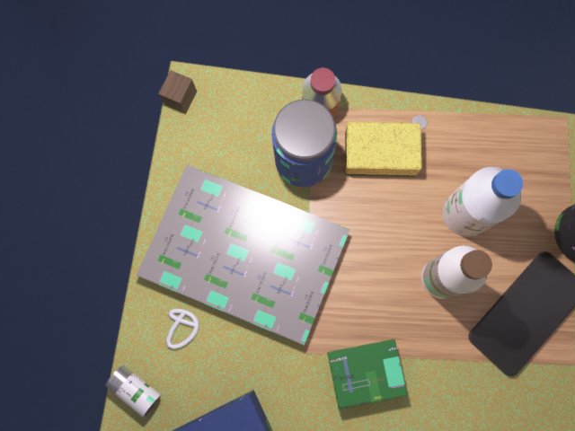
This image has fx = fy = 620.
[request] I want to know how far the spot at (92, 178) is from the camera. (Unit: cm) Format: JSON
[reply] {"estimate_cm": 165}
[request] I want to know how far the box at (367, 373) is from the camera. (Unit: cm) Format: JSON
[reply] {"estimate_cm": 76}
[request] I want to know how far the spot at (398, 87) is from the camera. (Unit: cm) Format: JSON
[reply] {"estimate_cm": 168}
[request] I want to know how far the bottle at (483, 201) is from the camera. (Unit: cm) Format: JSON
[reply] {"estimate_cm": 68}
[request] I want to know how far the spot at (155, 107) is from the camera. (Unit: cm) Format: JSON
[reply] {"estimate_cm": 168}
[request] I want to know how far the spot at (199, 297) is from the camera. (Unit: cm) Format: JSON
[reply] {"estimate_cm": 78}
